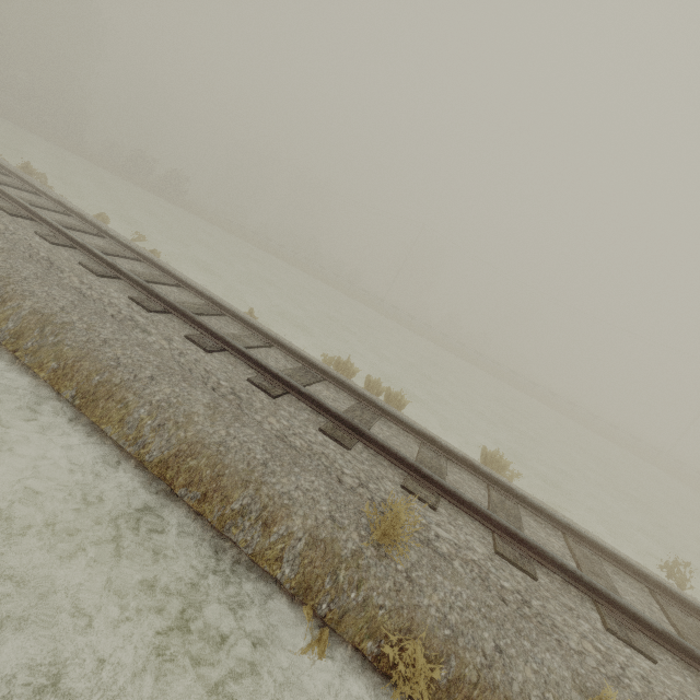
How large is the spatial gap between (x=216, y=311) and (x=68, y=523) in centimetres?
503

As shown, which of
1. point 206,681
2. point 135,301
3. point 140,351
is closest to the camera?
point 206,681

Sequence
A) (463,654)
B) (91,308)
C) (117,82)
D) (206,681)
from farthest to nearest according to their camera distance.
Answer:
1. (117,82)
2. (91,308)
3. (463,654)
4. (206,681)

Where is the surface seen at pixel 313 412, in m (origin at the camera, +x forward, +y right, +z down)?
(5.68, -0.59, 1.02)

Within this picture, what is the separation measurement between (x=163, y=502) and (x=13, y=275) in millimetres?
4609

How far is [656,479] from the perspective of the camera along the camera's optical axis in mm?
24859

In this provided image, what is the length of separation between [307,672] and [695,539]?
1978 centimetres

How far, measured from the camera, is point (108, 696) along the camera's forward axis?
2.66 metres

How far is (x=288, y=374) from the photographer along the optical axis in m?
6.50

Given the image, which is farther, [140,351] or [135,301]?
[135,301]

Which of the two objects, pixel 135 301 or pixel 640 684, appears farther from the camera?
pixel 135 301

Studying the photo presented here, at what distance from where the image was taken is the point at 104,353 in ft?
15.7

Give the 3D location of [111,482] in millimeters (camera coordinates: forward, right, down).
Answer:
(3902, -2665, 1482)

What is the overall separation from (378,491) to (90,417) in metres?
3.71

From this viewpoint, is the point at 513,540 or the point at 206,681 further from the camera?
the point at 513,540

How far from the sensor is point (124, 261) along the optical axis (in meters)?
8.11

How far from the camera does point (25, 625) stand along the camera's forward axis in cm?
279

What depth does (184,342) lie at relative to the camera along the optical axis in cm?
575

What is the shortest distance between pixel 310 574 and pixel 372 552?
27.1 inches

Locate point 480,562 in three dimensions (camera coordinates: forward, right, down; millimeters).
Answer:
(4246, 1586, 2581)
